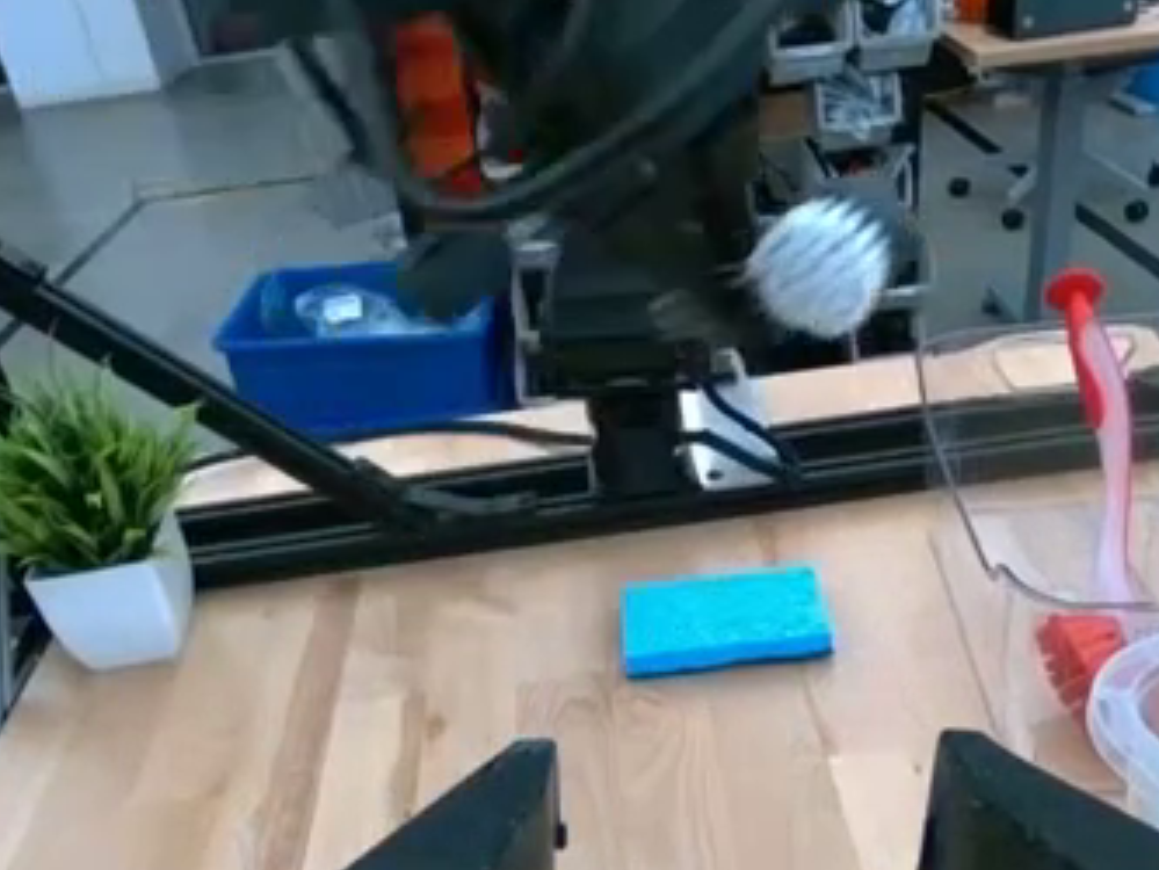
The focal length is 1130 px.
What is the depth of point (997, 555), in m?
0.619
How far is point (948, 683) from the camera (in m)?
0.538
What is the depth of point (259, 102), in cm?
528.2
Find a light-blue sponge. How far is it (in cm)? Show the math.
Pixel: (746, 617)
Endpoints: (624, 632), (821, 611)
Apparent size = sqrt((821 - 624)**2 + (632 - 611)**2) = 198 px
Actual size ~ 10.1 cm
Depth = focal length * actual size / apparent size = 1130 * 10.1 / 198 = 57.6 cm
